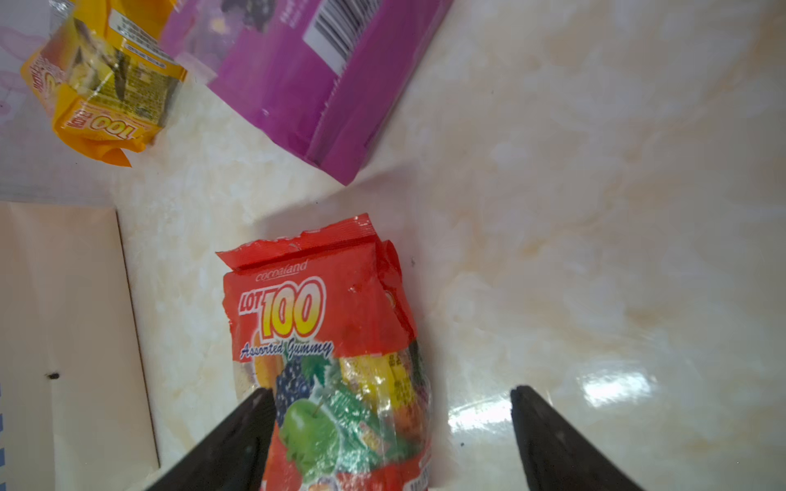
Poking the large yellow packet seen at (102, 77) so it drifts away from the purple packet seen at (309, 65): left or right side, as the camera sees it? right
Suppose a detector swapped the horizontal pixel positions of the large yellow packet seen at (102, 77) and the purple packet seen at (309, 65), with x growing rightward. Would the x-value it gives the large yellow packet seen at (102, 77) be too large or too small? too large
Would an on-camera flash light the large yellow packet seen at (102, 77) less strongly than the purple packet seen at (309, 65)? yes
